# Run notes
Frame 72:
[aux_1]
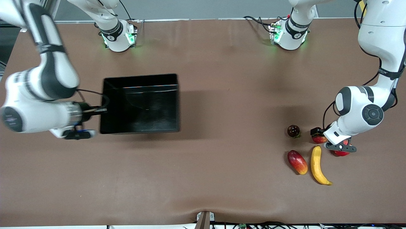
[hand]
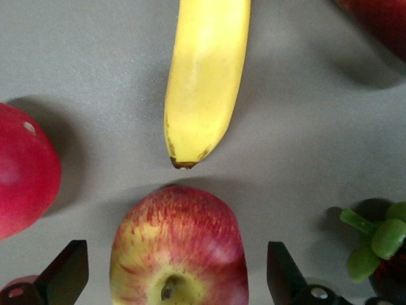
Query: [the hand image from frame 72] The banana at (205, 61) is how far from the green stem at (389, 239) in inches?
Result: About 5.1 inches
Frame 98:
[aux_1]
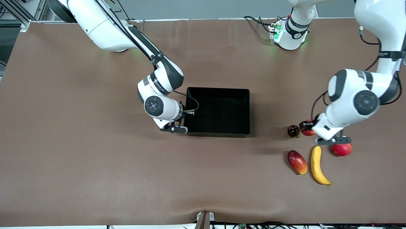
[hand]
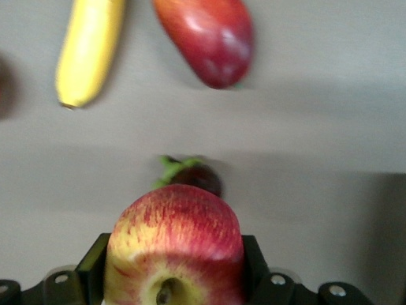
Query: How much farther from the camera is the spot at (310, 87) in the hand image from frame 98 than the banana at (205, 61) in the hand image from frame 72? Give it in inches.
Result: 5.9 inches
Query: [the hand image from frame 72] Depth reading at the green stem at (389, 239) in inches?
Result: About 6.2 inches
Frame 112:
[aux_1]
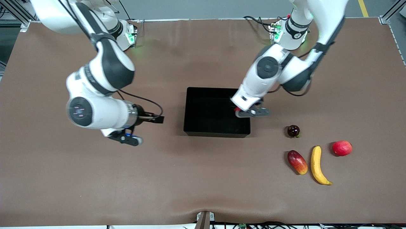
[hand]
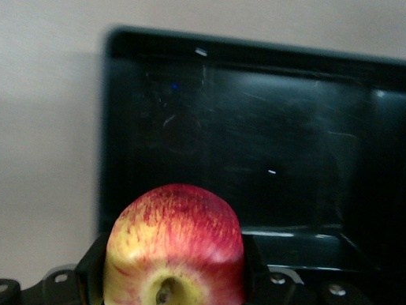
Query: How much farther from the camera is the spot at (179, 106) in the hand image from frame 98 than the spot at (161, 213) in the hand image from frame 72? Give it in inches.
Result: 6.0 inches
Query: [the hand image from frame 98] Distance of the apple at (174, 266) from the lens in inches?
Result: About 5.1 inches
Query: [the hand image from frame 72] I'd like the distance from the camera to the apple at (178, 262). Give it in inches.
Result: About 5.3 inches
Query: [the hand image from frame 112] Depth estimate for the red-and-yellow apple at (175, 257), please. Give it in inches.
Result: About 5.1 inches
